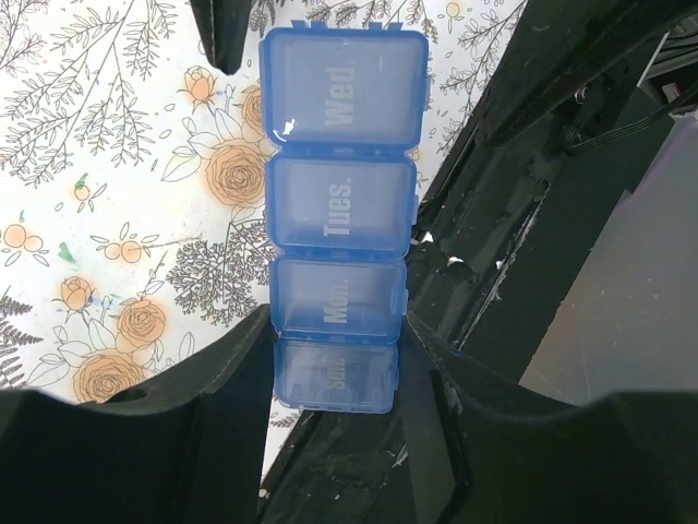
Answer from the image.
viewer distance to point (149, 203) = 24.8 cm
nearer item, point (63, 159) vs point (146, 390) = point (146, 390)
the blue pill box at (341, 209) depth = 11.5 cm
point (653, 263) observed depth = 32.4 cm
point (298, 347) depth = 13.4 cm
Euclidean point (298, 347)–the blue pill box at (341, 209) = 4.7 cm
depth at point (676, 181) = 32.1 cm
